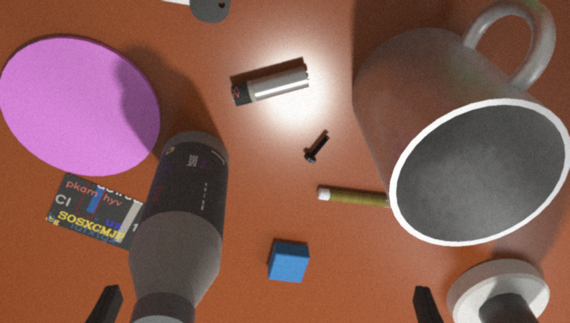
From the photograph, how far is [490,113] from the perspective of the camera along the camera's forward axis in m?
0.29

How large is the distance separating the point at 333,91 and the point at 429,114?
4.20 inches

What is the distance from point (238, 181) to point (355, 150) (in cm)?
9.2

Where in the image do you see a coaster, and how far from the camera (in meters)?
[80, 105], 0.296 meters

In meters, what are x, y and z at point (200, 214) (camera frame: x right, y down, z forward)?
(-0.047, 0.029, 0.247)

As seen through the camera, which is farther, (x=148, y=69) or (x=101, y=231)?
(x=101, y=231)

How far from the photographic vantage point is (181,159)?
28.5cm

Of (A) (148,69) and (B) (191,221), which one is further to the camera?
(A) (148,69)

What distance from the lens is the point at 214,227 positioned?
0.25 meters

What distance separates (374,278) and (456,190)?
161 millimetres

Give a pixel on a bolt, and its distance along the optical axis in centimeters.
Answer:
(316, 150), 32.3 centimeters

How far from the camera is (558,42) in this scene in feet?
0.96

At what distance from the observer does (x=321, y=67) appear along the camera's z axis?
11.60 inches

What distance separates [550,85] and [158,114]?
0.899ft

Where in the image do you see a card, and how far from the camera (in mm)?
(95, 211), 349 mm

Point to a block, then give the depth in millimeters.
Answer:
(288, 262), 373 millimeters

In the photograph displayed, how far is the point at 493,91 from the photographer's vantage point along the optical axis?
203 mm

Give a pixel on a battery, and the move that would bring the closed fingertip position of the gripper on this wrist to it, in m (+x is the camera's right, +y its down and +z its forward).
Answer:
(270,86), offset (-0.003, -0.089, 0.148)

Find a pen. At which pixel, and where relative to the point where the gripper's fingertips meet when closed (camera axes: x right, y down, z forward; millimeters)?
(353, 198), offset (60, -12, 210)

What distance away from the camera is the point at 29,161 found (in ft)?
1.06

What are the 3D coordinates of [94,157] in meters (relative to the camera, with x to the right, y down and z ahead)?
(-0.137, -0.003, 0.318)

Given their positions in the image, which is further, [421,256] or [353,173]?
[421,256]

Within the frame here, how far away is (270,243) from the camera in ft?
1.25
